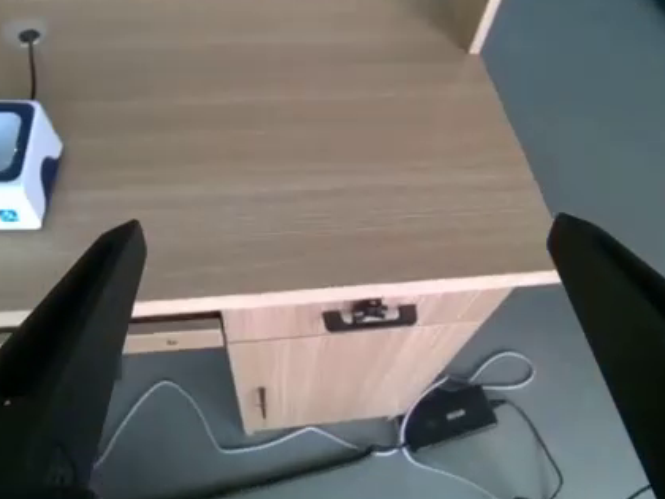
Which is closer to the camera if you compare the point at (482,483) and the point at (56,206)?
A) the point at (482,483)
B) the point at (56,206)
B)
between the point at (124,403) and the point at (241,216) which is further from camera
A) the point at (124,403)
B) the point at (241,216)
A)
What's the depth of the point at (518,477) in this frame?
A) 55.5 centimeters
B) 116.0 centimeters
B)
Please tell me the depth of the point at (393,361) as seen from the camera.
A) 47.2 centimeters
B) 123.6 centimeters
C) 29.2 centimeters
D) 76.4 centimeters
D)
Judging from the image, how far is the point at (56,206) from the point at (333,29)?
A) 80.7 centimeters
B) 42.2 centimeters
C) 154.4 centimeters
B)
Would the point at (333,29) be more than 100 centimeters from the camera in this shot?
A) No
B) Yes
A)
